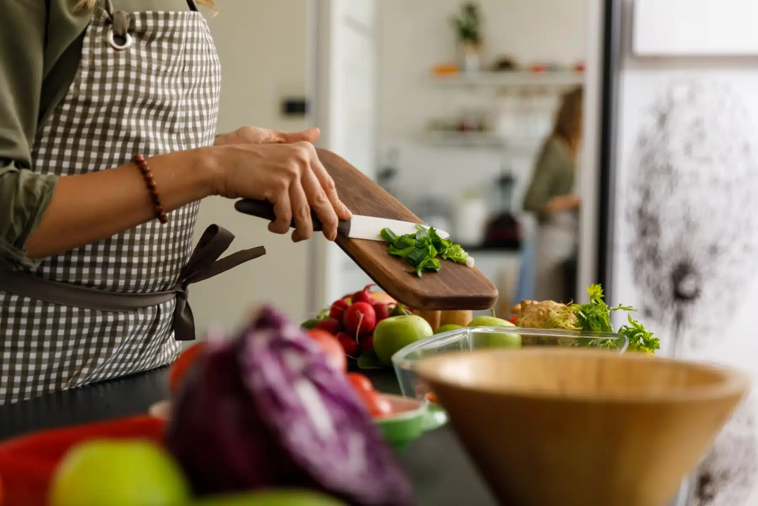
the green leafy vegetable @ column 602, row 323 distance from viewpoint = 4 ft
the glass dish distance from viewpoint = 4 ft
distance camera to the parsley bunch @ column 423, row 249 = 4 ft
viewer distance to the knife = 4 ft
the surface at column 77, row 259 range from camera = 4 ft
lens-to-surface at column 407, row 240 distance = 4 ft
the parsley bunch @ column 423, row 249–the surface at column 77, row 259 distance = 1 ft
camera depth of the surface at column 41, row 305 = 4 ft
